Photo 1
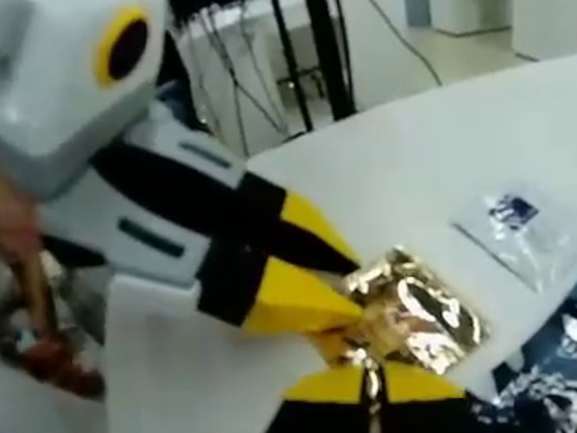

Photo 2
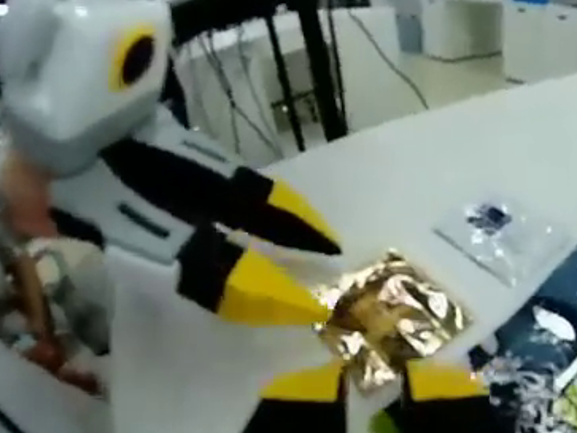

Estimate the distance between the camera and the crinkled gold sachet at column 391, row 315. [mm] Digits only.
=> 153
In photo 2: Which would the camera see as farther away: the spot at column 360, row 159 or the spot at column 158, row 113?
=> spot at column 360, row 159
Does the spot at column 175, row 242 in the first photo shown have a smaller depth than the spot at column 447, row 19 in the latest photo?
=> Yes
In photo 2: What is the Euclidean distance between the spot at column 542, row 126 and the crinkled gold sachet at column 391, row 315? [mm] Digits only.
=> 260
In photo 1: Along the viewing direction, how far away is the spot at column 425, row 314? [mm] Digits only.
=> 131
